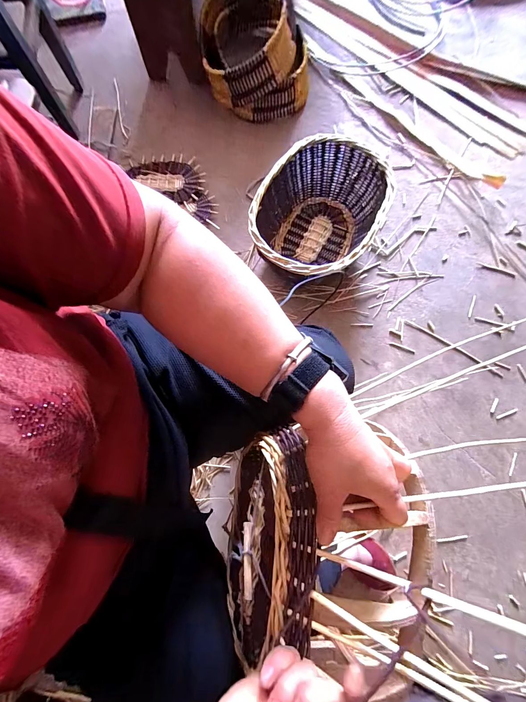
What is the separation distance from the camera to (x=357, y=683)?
21.3 centimetres

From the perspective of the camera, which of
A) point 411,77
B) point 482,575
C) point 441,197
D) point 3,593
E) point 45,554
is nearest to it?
point 3,593

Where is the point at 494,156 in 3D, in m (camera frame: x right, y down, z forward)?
(0.795, -0.653, 1.060)

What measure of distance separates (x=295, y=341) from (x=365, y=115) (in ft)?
3.990

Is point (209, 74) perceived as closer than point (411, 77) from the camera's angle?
Yes

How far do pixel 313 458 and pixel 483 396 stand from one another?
84.0 centimetres

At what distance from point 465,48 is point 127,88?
1.270 meters

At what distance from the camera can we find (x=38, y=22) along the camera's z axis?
984mm

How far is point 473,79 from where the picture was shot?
3.737ft

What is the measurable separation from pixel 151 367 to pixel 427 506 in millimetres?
351

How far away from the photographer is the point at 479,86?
1.140 metres

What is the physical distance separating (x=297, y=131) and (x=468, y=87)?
2.079 ft

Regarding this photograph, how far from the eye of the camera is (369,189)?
2.946 feet

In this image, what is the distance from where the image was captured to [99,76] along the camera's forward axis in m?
1.241

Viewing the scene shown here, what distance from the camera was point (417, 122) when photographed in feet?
3.570

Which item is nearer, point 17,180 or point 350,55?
point 17,180

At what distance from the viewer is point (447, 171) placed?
1026 mm

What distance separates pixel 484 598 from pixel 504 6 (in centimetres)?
207.1

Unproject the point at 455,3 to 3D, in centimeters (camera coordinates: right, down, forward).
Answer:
(75.0, -133.3, 125.7)

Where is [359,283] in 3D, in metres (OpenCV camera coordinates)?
(0.295, -0.197, 0.916)

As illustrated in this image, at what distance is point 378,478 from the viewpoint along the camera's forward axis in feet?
0.783

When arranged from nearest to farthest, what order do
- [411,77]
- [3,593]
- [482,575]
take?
[3,593] < [482,575] < [411,77]
